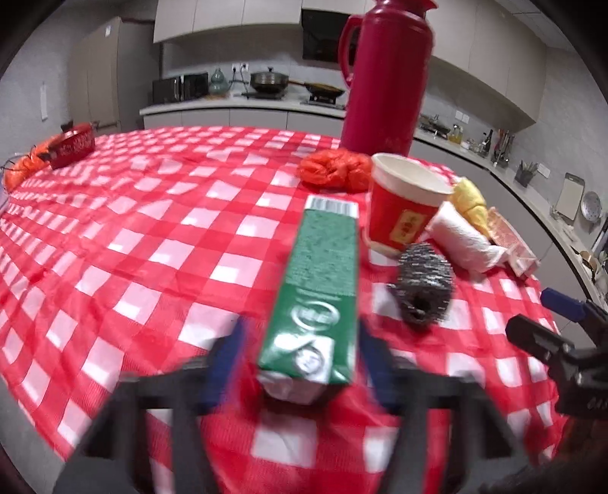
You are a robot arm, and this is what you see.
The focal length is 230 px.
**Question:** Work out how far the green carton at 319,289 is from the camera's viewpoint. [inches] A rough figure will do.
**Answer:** Maybe 4 in.

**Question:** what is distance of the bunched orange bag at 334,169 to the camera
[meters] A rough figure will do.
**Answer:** The camera is 0.27 m from the bunched orange bag at 334,169.

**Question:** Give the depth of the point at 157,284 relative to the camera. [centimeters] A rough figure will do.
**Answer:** Somewhere near 15 cm.

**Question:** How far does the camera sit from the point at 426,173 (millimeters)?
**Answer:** I'd estimate 182 mm.

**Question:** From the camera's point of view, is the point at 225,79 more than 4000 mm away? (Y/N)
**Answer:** N

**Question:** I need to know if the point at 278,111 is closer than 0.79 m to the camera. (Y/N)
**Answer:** N

